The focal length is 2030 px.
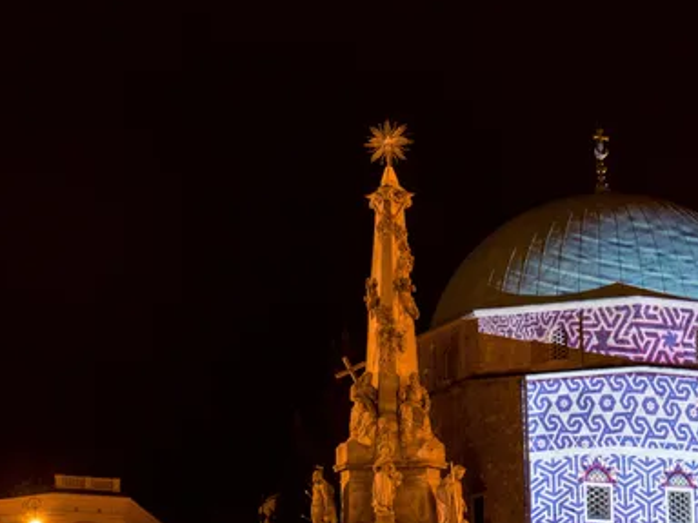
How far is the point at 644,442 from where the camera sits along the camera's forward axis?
6664cm

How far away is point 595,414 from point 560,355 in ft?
18.0

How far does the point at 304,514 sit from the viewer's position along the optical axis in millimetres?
68959

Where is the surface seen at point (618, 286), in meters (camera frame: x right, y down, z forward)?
(9.54, 0.87, 72.37)

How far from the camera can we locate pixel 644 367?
6751cm

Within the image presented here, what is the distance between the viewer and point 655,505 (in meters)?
66.3

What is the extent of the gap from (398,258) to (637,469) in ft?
81.1

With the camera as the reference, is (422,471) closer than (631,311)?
Yes

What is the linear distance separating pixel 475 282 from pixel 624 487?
41.0 ft

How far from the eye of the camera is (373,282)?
4424 centimetres

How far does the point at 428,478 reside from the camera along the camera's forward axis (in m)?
42.8

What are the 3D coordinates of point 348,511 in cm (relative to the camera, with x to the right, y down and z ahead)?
(-2, 529, 4305)

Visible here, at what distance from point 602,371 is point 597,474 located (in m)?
3.46

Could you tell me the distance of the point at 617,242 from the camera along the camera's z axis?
242 feet

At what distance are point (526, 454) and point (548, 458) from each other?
27.9 inches

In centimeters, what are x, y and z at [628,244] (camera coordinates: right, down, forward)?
(1007, -62, 7389)

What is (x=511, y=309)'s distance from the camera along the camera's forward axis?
72.9m

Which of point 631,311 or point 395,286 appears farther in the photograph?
point 631,311

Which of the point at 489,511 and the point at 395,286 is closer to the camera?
the point at 395,286

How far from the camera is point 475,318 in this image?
242ft

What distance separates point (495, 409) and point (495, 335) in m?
5.86
